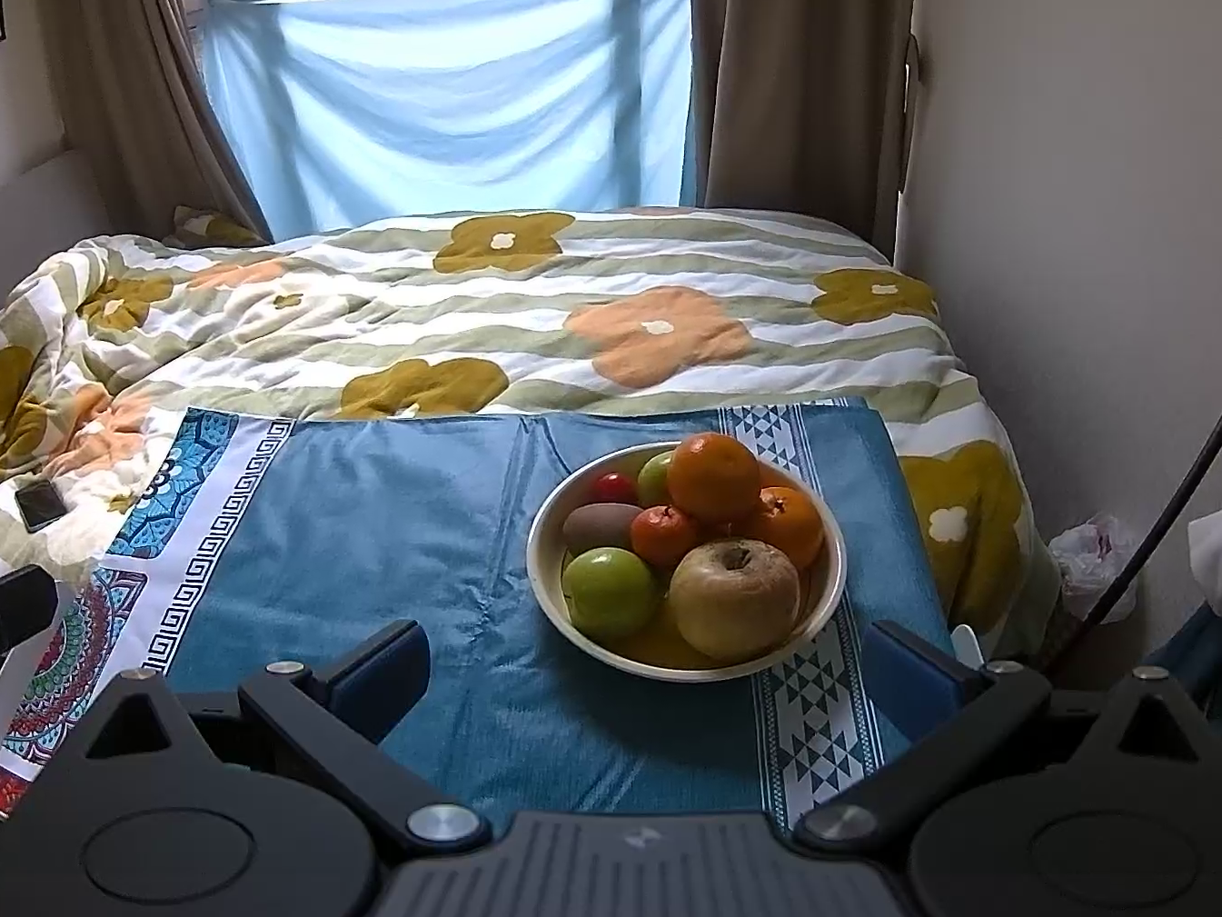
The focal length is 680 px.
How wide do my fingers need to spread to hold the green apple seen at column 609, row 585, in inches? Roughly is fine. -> Just about 2 inches.
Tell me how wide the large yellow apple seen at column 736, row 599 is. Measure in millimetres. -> Close to 76 millimetres.
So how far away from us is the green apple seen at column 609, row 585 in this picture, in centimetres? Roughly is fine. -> 38 centimetres.
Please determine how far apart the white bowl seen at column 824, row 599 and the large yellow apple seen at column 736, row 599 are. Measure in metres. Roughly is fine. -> Somewhere around 0.07 metres.
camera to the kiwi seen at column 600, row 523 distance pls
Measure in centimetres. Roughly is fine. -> Its depth is about 43 centimetres.
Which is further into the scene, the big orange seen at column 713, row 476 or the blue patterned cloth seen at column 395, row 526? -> Farther: the blue patterned cloth
